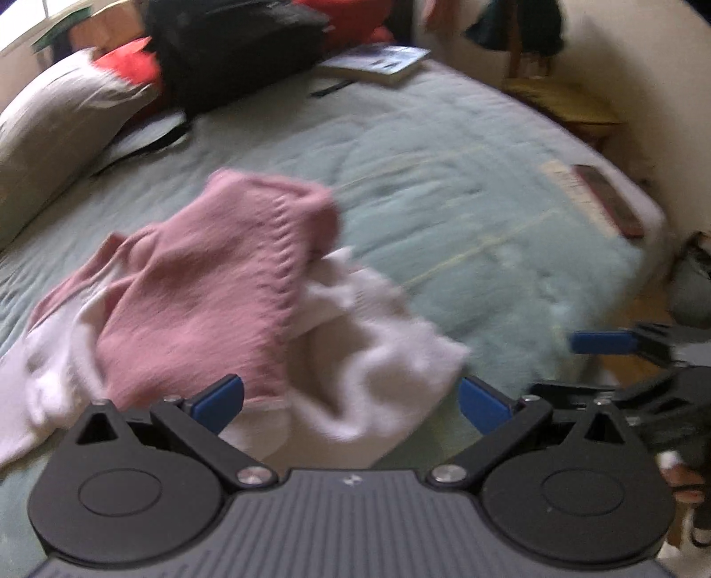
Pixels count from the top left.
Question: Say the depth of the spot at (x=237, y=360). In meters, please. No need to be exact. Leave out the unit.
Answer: 0.16

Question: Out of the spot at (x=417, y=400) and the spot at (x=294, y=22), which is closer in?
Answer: spot at (x=417, y=400)

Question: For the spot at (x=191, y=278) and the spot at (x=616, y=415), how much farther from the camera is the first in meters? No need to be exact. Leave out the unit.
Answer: 0.13

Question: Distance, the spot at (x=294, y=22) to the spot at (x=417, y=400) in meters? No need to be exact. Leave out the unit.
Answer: 0.65

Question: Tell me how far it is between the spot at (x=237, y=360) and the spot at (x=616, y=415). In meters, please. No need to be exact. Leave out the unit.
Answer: 0.17

